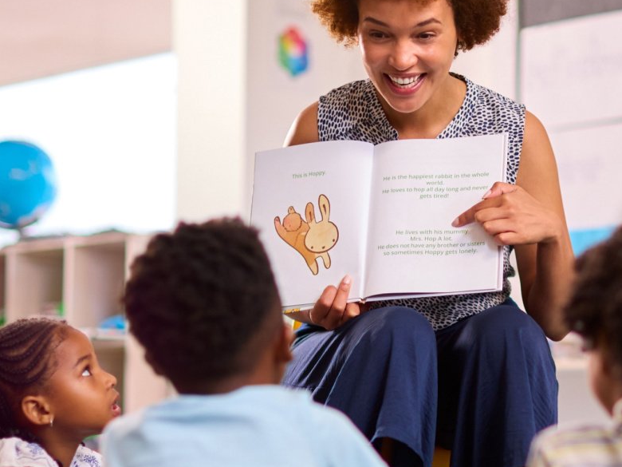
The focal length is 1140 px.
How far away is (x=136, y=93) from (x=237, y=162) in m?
4.16

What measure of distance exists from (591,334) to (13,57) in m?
7.17

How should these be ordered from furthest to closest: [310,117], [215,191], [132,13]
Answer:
[132,13] > [215,191] > [310,117]

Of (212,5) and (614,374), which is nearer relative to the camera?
(614,374)

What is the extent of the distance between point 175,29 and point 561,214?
2.25 metres

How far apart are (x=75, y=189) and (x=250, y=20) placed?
406cm

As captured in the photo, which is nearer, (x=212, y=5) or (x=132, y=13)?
(x=212, y=5)

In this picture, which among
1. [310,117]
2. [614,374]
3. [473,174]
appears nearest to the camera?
[614,374]

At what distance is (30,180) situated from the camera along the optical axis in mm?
4017

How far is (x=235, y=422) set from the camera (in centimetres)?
106

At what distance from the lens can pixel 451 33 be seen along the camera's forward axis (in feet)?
5.76

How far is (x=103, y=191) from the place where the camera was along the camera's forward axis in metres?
7.38

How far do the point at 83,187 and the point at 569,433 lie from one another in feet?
21.5

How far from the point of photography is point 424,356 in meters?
1.44

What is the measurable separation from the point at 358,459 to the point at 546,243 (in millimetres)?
602

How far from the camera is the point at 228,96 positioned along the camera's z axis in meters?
3.52

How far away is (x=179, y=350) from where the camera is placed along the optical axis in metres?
1.10

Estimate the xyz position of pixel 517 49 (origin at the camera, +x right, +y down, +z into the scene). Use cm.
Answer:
(58, -52, 321)

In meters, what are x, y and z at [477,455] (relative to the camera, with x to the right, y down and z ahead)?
(0.21, 0.28, 1.41)

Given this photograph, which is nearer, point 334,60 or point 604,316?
point 604,316

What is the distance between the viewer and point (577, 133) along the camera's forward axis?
3073mm

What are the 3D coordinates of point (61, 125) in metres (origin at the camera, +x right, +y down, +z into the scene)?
(-1.60, -0.69, 7.58)

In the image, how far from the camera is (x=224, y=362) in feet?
3.64
